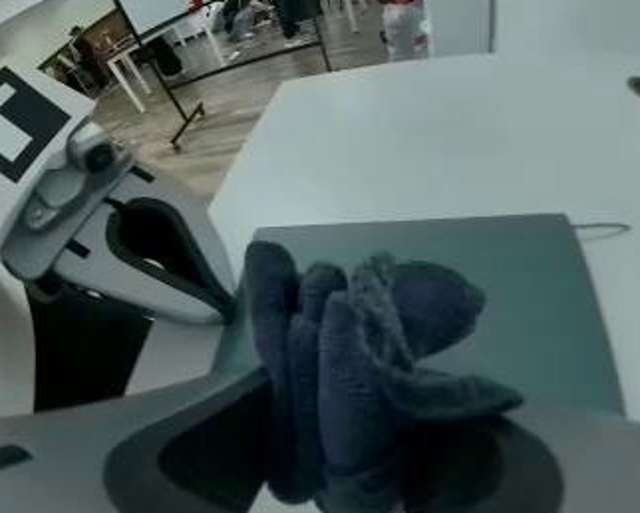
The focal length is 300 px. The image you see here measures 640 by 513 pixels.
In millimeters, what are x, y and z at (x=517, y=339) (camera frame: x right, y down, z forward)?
(98, 44, 133)

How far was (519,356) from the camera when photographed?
0.128m

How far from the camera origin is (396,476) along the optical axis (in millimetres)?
78

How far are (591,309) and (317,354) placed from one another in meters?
0.148

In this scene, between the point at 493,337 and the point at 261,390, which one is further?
the point at 493,337

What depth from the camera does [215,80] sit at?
8.910 ft

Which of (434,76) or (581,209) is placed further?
(434,76)

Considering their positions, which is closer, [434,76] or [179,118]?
[434,76]

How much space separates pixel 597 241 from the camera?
150mm

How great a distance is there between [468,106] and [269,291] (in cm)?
27.8

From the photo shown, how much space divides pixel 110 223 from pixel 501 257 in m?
0.231

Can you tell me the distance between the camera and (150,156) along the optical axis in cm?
212.9

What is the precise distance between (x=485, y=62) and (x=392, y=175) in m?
0.234

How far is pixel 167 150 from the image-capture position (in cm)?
208.2

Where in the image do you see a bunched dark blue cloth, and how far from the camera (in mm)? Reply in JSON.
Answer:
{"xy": [360, 362], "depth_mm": 76}

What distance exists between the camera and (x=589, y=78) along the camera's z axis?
228 millimetres

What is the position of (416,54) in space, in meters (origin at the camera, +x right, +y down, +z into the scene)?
(0.647, -1.343, 1.669)

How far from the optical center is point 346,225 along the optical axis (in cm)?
20.5
